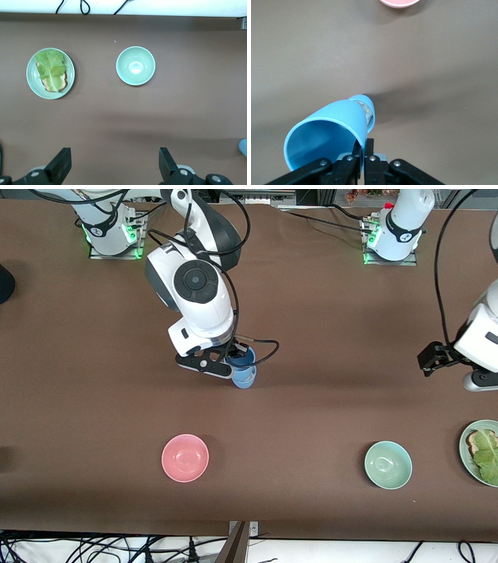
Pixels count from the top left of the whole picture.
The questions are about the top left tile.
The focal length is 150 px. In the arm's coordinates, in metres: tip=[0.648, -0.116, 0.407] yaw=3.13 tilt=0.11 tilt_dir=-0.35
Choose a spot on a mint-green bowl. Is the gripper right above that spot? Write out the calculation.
Mint-green bowl: pixel (135, 65)
Where the gripper would land: (133, 104)
Offset right in the picture ≈ 0.010 m
Offset up in the picture ≈ 0.147 m
Picture right, in the arm's axes = (cos(yaw), sin(yaw)) = (cos(3.13), sin(3.13)) = (-1.000, 0.012)
Picture up, in the arm's axes = (-sin(yaw), cos(yaw)) = (-0.012, -1.000)
Move = offset right · picture right + offset up · picture up = 0.010 · (-1.000, 0.012) + 0.147 · (-0.012, -1.000) = (-0.012, -0.147) m
Goal = tip + move = (0.648, -0.116) + (-0.012, -0.147) = (0.636, -0.263) m
Length of the move = √((-0.012)² + (-0.147)²) = 0.147 m
Lined up (within 0.02 m)? 0.147 ≥ 0.02, so no
